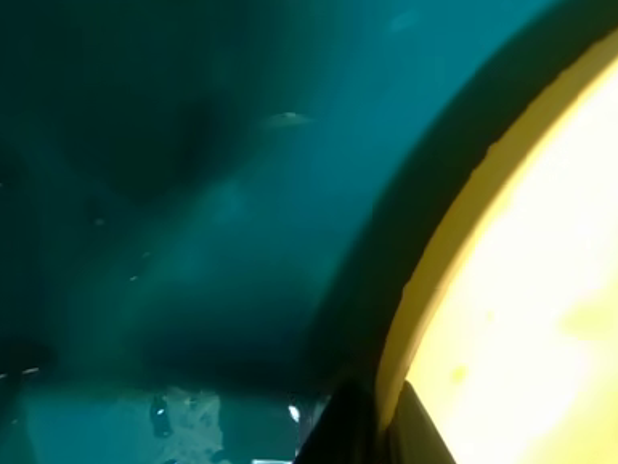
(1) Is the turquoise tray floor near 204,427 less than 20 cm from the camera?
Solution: Yes
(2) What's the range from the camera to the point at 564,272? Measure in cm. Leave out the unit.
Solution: 9.6
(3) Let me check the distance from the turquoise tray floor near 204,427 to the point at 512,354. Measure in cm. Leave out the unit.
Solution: 6.0
